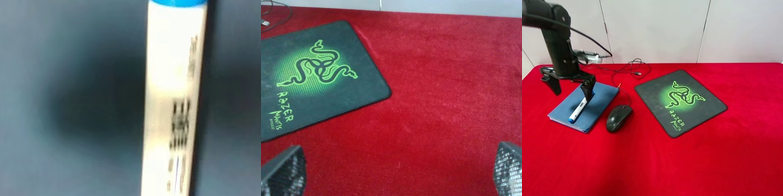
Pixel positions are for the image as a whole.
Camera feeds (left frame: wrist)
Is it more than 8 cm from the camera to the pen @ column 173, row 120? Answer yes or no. yes
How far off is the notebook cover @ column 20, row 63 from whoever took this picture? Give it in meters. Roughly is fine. 0.15 m
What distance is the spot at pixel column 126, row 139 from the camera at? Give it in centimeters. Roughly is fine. 17 cm
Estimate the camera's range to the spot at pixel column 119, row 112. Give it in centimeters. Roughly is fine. 16 cm
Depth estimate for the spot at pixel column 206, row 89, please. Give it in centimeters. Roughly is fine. 15 cm
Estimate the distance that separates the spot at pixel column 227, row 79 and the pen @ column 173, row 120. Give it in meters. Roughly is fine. 0.02 m
